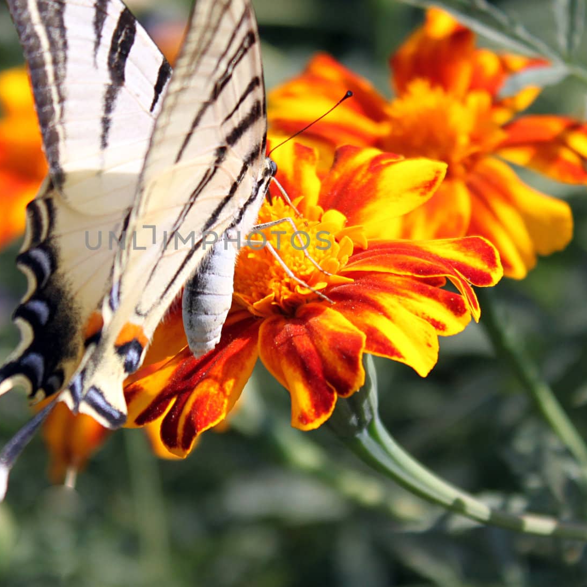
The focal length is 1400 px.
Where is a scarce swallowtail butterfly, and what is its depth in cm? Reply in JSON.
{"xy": [125, 183], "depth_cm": 14.3}
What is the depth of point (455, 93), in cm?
15.0
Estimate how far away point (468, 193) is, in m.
0.143
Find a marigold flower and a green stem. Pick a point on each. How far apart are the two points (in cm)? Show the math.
Marigold flower: pixel (328, 318), depth: about 12.6 cm
Green stem: pixel (541, 397), depth: about 13.6 cm
Difference across the image: about 2.3 cm
Depth difference = 13.6 - 12.6 = 1.0 cm
Straight-line distance = sqrt(difference across the image^2 + depth difference^2) = sqrt(2.3^2 + 1.0^2) = 2.5 cm
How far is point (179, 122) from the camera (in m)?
0.129
